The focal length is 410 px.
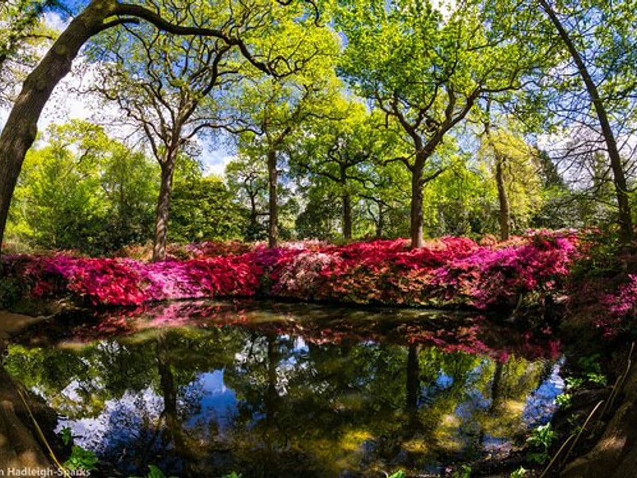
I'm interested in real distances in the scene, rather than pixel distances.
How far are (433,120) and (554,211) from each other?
29.7 feet

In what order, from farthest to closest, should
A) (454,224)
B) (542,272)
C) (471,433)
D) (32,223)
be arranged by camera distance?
(32,223), (454,224), (542,272), (471,433)

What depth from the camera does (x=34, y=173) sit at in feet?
111

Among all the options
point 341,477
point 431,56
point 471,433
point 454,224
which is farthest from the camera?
point 454,224

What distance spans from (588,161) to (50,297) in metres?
11.7

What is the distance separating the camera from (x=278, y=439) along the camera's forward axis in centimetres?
392

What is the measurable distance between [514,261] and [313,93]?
10.5 m

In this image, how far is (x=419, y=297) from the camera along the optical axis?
10.7 metres

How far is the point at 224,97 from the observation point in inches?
648

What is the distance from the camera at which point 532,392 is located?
4888mm

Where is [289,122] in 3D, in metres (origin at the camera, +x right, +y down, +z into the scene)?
(-1.12, -4.46, 15.59)

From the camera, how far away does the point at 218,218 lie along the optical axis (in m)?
26.7

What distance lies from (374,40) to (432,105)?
3.47 m

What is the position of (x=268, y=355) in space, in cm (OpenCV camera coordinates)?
(-86, 199, 690)

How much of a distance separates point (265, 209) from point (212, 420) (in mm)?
28581

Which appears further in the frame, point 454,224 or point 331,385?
point 454,224

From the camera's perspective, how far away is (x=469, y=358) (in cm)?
644

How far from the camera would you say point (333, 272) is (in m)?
11.9

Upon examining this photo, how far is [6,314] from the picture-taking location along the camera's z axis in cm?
883

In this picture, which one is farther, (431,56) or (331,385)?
(431,56)

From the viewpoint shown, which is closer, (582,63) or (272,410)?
(272,410)

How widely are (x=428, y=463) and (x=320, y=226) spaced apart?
27042 millimetres

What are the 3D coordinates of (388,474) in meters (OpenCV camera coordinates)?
(0.55, 1.87, 3.23)
